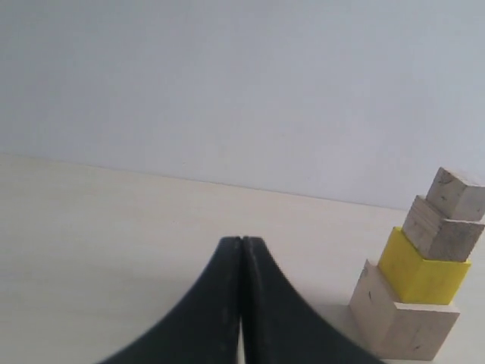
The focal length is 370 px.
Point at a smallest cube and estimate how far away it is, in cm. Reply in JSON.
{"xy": [457, 195], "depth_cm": 36.3}
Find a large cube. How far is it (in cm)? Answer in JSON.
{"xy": [406, 331], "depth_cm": 42.1}
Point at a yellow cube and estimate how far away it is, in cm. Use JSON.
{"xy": [420, 280], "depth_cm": 39.9}
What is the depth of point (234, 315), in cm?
7.7
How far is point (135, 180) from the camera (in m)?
0.69
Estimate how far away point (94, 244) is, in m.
0.52
